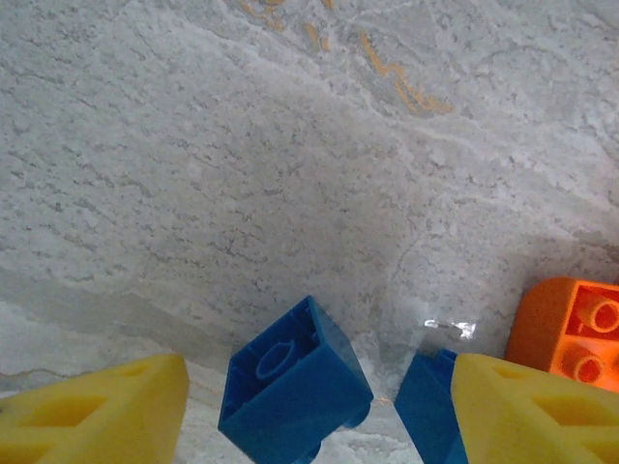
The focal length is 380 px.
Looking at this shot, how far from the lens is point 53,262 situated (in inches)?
4.08

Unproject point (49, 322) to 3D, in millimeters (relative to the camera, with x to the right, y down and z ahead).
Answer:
(-75, 26, 106)

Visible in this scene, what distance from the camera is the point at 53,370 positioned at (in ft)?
0.358

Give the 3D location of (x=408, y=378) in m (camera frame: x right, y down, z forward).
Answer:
(0.030, 0.046, 0.120)

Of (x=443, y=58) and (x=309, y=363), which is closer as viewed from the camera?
(x=309, y=363)

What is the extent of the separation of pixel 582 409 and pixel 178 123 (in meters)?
0.110

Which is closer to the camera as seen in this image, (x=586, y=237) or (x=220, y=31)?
(x=220, y=31)

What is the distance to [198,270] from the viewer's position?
109 mm

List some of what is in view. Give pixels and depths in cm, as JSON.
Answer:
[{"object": "tipped blue brick", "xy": [295, 382], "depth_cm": 8.5}, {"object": "red-orange brick", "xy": [575, 333], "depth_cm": 10.6}]

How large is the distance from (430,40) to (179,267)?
0.095 metres

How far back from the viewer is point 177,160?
0.337 ft

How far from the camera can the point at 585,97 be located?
0.112 meters

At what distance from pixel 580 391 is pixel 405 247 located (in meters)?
0.056

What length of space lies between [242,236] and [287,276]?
1.8 centimetres

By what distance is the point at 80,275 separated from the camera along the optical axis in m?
0.105

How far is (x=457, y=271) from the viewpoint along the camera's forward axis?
118 millimetres

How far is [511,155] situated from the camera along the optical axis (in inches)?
4.45
